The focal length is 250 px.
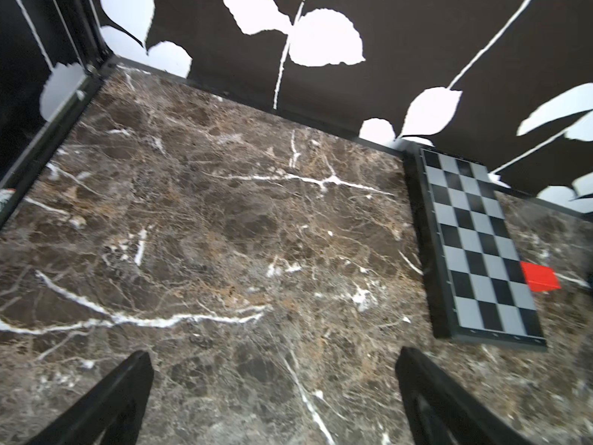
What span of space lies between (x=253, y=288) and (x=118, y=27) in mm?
403

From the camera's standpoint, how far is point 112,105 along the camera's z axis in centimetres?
31.8

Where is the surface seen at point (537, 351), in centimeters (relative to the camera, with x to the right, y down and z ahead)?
(32.1, 16.3, 37.9)

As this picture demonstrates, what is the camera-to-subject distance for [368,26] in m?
0.332

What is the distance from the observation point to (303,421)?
0.823 ft

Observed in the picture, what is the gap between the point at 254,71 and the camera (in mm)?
386

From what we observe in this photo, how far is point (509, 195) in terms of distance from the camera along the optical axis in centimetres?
51.1

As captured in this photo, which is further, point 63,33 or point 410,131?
point 410,131

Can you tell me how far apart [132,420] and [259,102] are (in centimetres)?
42.4

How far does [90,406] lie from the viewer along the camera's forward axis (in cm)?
6.3

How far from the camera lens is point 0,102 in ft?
0.831

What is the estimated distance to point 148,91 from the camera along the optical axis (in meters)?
0.344

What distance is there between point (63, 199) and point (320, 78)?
373 millimetres

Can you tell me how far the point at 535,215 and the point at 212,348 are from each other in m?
0.592

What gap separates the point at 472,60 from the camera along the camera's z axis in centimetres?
36.2

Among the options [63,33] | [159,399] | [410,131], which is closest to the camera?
[159,399]

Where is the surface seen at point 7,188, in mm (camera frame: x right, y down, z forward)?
(-356, -39, 274)

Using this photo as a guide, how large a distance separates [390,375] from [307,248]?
16.0 centimetres

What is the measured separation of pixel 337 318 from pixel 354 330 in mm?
24

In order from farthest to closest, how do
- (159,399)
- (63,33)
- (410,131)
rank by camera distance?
(410,131), (63,33), (159,399)

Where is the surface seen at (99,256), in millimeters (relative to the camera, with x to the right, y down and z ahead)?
(-206, 33, 245)

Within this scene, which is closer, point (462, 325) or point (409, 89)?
point (462, 325)

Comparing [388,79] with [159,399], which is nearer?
[159,399]
